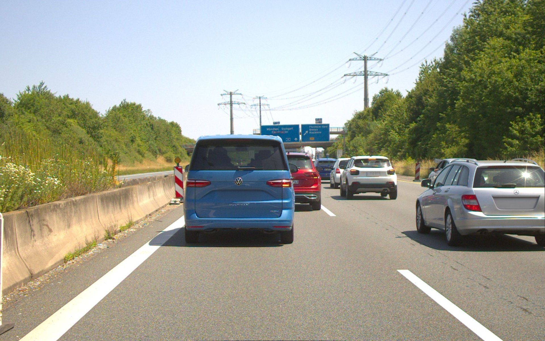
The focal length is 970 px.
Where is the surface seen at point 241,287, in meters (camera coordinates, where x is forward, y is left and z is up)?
(11.36, 0.34, -1.39)

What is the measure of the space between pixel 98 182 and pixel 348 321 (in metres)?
10.7

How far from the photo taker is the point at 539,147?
5782cm

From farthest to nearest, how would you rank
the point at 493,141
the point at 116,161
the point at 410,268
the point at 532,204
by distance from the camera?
the point at 493,141 → the point at 116,161 → the point at 532,204 → the point at 410,268

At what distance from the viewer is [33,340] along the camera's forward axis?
8076 mm

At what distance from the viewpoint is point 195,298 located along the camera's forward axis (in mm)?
10364

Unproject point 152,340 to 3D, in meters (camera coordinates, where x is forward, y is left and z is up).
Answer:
(8.03, 0.98, -1.42)

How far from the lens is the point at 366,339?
807 cm

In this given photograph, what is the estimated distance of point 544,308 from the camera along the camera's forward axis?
32.1 feet

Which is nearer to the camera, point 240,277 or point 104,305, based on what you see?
point 104,305

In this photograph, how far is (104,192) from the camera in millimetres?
18749

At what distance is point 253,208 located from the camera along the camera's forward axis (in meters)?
16.0

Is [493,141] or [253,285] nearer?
[253,285]

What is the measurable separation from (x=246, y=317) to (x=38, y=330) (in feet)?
6.22

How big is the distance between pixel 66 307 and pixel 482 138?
6171 centimetres

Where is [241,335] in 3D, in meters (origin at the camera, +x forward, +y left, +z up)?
(8.23, 0.24, -1.41)

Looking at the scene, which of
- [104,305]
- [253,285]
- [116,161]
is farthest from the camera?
[116,161]

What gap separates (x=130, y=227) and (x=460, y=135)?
60877mm

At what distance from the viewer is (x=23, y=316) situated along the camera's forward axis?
361 inches

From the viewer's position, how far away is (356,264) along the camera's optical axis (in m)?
13.7

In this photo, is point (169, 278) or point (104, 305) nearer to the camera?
point (104, 305)

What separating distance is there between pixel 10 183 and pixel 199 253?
150 inches

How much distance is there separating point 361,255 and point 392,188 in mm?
19049
